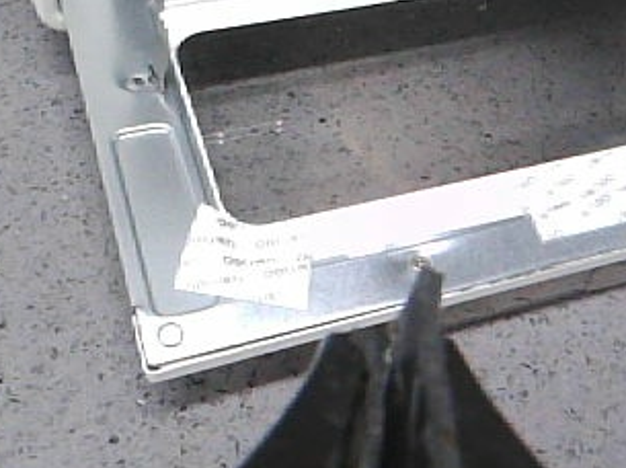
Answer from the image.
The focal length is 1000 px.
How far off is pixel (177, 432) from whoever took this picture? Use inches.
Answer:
about 11.9 inches
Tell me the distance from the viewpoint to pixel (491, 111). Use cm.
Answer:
about 38.7 centimetres
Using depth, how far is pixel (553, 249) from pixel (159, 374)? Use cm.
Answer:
about 12.1 centimetres
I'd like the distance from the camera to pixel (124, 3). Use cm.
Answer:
about 35.8 centimetres
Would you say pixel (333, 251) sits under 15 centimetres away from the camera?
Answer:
no
